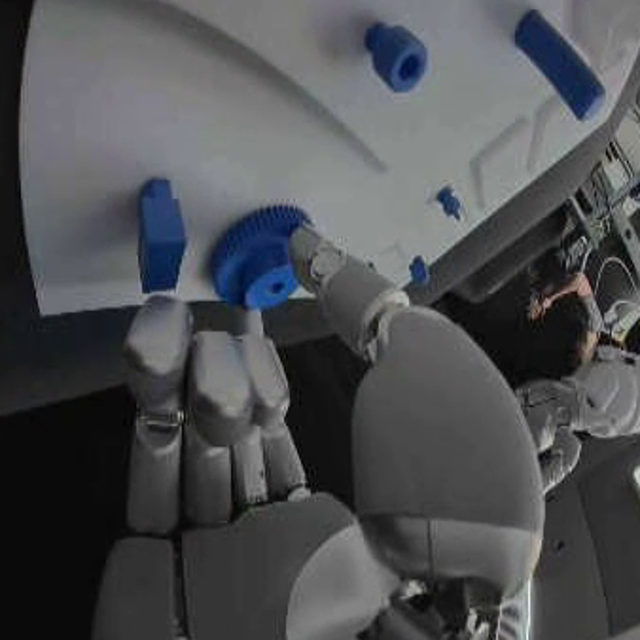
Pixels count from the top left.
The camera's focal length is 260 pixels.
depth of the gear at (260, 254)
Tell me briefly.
Close to 11.7 centimeters.
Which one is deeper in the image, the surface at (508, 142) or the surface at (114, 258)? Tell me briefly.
That's the surface at (508, 142).
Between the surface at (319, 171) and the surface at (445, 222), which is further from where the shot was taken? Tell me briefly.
My answer is the surface at (445, 222).
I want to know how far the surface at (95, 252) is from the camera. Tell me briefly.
Looks like 7.6 centimeters.
